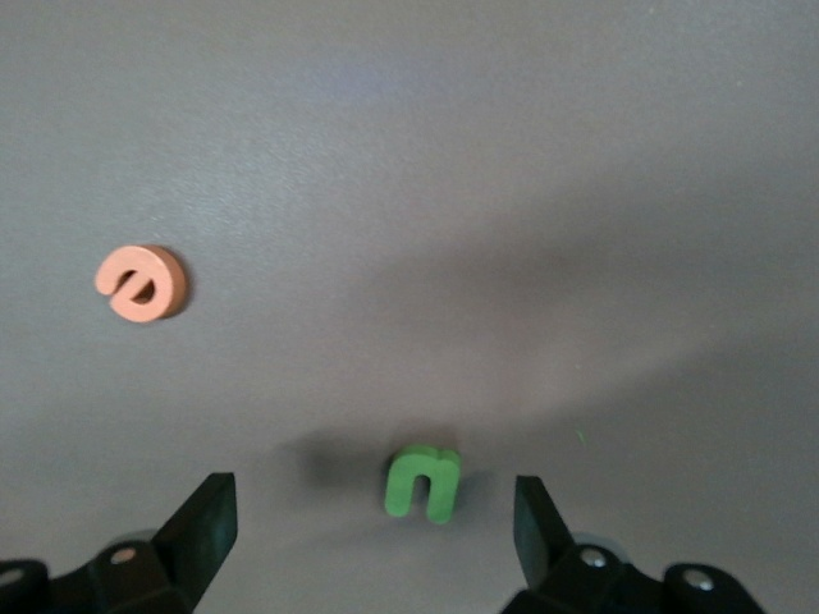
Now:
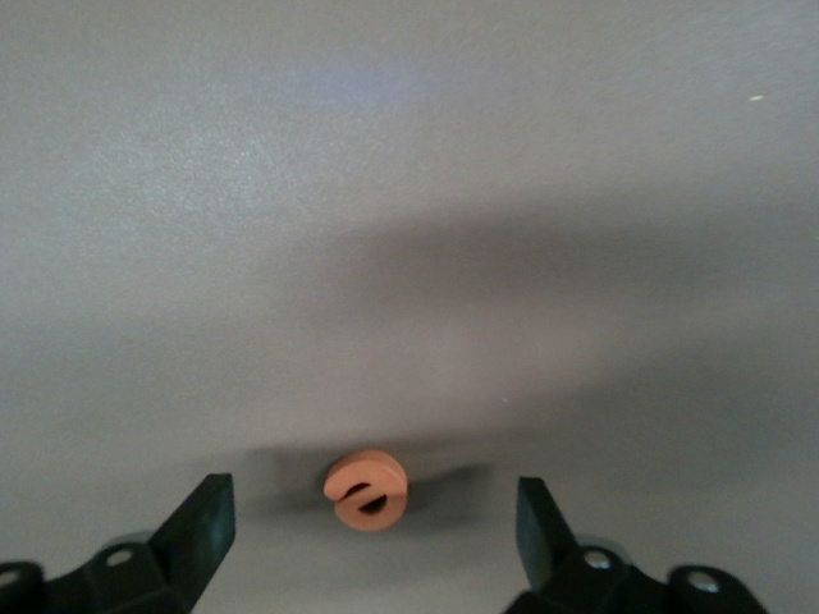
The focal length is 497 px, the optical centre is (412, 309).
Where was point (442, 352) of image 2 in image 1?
[182, 133]
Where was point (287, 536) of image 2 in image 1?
[94, 357]
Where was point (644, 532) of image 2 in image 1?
[430, 285]
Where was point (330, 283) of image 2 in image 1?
[68, 88]
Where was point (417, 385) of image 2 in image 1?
[169, 172]
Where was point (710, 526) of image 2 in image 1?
[497, 264]
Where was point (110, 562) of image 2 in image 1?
on the gripper
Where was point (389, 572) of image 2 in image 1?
[195, 378]
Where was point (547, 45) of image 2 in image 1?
out of view
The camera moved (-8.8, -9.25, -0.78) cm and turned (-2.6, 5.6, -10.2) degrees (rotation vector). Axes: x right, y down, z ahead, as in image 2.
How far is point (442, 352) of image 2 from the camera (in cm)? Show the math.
In image 1: (182, 133)
Lens distortion: small
Without the rotation = (182, 133) rotated by (2.6, -5.6, 10.2) degrees = (155, 52)
Disparity in y = 52 - 352 = -300 px
Pixels from centre = 52 - 309 = -257 px
Depth = (focal length * move down - pixels from centre * move ahead) / disparity = (497 * (-9.25) - (-257) * (-0.78)) / (-300) = (-4597.25 - 200.46) / (-300) = -4797.71 / (-300) = 16.0 cm
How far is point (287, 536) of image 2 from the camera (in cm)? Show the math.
In image 1: (94, 357)
Lens distortion: small
Without the rotation = (94, 357) rotated by (2.6, -5.6, 10.2) degrees = (19, 271)
Disparity in x = 19 - 287 = -268 px
Pixels from centre = 19 - 412 = -393 px
Depth = (focal length * move right - pixels from centre * move ahead) / disparity = (497 * (-8.8) - (-393) * (-0.78)) / (-268) = (-4373.6 - 306.54) / (-268) = -4680.14 / (-268) = 17.5 cm
